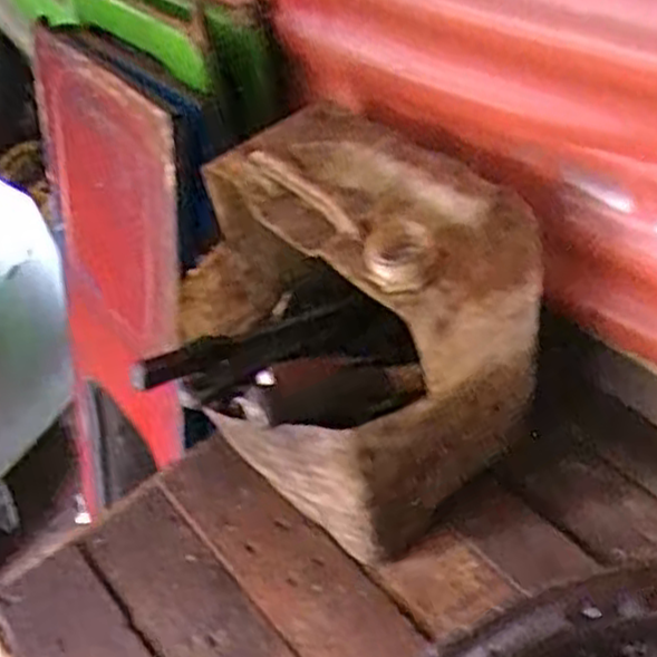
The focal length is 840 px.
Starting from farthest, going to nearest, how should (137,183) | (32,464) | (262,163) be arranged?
(32,464) → (137,183) → (262,163)

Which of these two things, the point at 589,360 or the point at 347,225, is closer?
the point at 347,225

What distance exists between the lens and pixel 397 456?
700mm

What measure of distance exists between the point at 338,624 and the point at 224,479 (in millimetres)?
206

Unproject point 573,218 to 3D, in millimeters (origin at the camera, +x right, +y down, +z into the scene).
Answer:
(210, -95, 713)

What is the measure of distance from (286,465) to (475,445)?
17.0 cm

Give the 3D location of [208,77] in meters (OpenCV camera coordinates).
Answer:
(-0.144, -0.301, 1.011)

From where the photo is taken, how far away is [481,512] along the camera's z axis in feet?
2.785

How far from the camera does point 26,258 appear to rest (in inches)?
56.59

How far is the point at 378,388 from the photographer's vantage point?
0.775m

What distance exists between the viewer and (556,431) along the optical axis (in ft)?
2.706

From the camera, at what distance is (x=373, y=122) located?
2.545 ft

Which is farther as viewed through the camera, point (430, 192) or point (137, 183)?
point (137, 183)

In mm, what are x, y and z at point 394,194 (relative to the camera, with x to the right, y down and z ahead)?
(57, -116, 726)

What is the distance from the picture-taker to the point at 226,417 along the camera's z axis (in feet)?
2.316

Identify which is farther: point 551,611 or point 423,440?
point 423,440

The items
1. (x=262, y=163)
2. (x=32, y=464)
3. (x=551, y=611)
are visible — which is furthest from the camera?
(x=32, y=464)

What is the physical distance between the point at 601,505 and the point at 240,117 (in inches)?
26.03

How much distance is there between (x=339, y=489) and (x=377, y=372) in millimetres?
116

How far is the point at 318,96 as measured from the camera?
767 millimetres

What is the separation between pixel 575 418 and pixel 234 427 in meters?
0.338

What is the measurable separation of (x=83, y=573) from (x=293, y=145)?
0.469 meters

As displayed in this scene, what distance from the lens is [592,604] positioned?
55.6cm
